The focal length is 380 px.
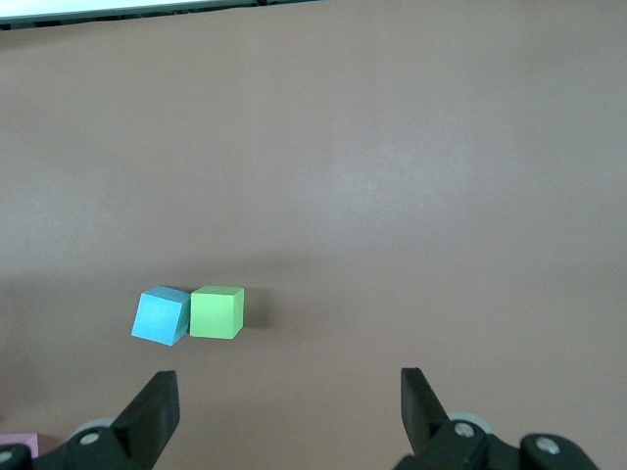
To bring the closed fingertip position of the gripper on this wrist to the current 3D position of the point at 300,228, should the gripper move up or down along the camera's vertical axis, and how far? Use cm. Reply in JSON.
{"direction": "up", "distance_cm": 7.2}

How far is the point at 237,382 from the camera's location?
0.579 metres

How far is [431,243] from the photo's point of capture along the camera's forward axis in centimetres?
56.6

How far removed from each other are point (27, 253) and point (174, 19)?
418 mm

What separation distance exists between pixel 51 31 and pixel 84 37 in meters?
0.050

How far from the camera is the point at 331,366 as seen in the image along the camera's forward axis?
0.576 meters

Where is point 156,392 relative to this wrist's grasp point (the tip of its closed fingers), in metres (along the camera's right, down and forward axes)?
(-0.044, -0.006, -0.034)

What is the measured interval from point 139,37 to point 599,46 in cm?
67.6

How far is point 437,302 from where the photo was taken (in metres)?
0.570

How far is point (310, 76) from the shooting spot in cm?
55.8

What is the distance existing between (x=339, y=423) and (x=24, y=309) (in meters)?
0.514

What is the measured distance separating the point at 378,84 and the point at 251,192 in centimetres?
24.6

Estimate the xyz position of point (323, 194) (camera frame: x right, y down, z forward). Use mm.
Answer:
(12, -63, 565)

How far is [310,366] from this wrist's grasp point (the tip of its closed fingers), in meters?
0.436

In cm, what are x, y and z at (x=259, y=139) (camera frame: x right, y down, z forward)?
(-8.4, -14.4, 56.3)

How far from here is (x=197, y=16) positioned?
55.6 cm

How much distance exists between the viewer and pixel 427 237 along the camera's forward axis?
22.28 inches

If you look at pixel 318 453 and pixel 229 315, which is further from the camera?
pixel 318 453

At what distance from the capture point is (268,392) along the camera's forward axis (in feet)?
1.901

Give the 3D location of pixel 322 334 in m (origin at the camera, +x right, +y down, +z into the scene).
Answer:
(0.011, 0.148, 0.574)

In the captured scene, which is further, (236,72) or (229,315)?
(236,72)

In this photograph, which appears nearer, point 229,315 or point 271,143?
point 229,315

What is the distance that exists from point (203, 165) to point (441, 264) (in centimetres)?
38.6

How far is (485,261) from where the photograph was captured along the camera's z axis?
56.6 centimetres

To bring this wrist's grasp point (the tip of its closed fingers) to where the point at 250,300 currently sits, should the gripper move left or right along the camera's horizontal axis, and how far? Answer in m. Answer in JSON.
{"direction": "left", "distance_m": 0.088}
